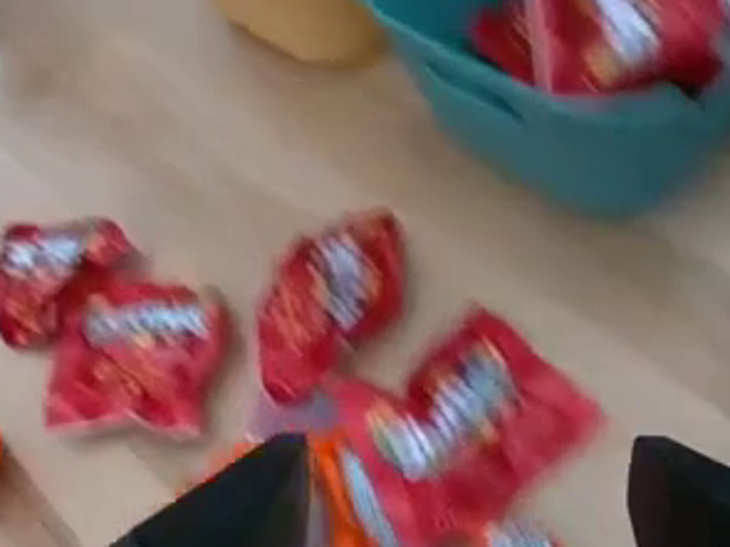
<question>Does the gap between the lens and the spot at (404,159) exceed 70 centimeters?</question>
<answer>No.</answer>
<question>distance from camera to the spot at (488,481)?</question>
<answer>It's roughly 26.7 centimeters from the lens.</answer>
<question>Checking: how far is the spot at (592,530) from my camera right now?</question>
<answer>I'd say 25.8 centimeters.</answer>
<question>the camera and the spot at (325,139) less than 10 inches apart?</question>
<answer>No.</answer>
